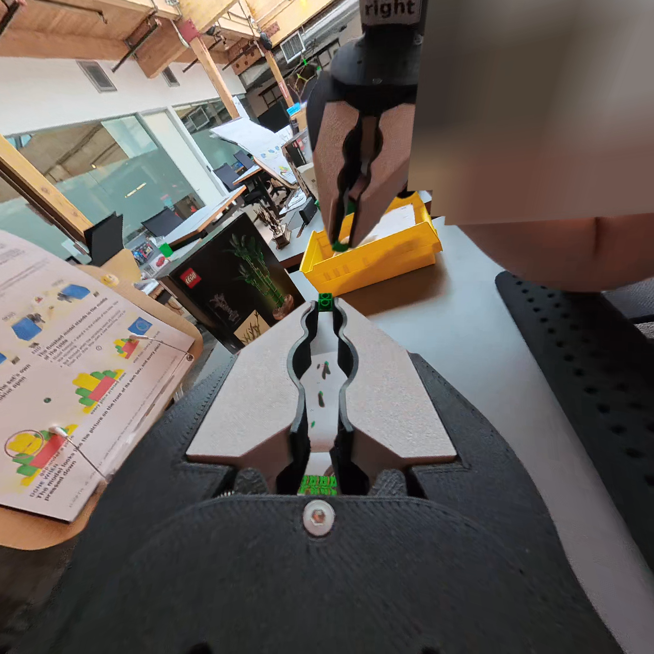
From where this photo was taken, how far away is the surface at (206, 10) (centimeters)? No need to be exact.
458
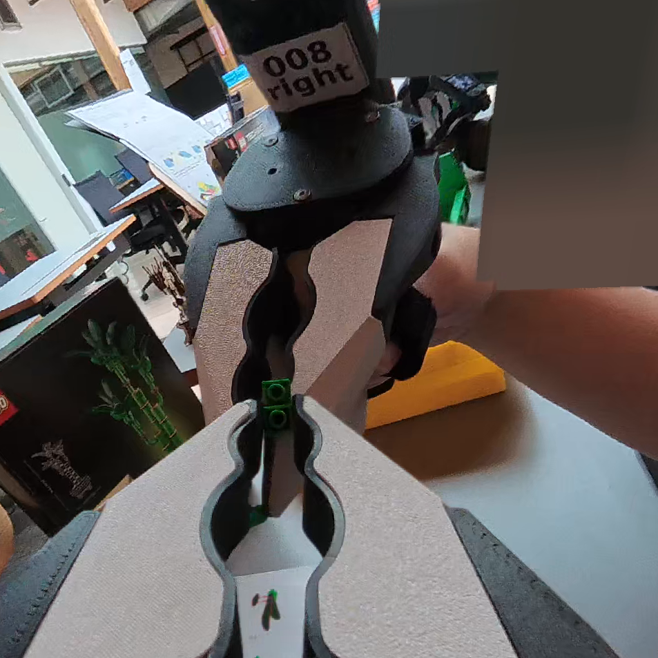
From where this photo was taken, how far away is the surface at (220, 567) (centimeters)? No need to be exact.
8
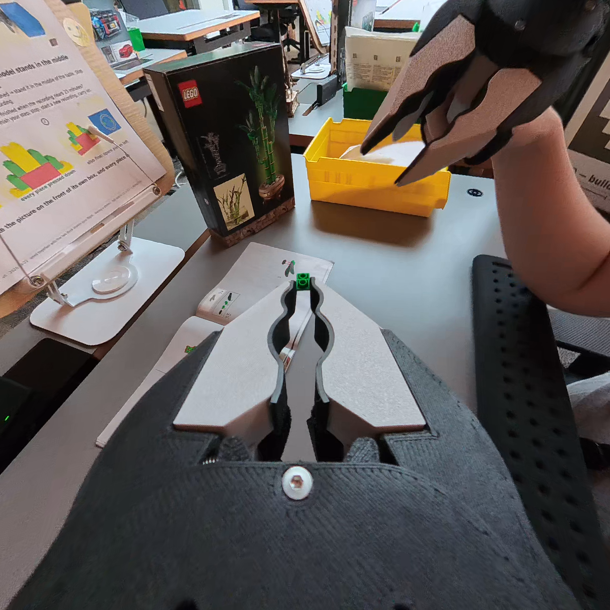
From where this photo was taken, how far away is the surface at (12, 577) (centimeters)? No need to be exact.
24
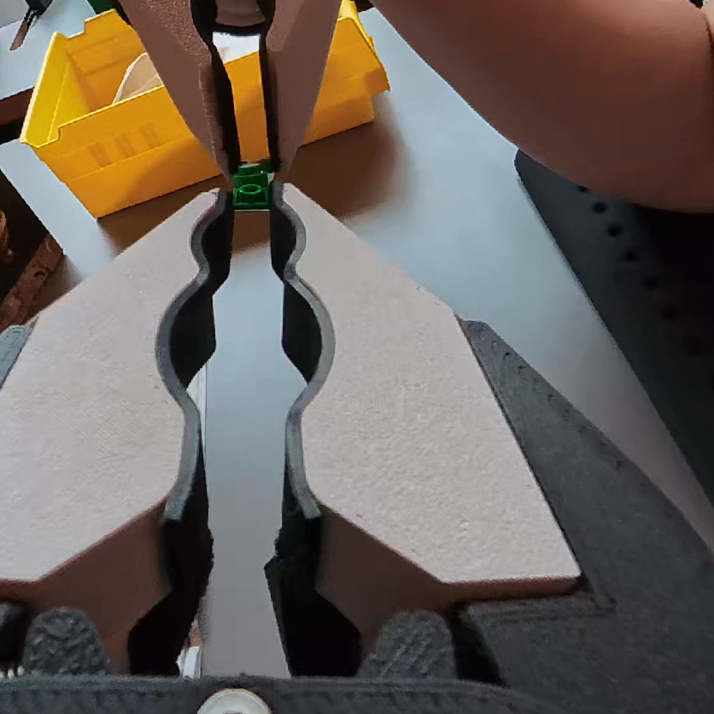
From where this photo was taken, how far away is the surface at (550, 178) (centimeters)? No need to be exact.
46
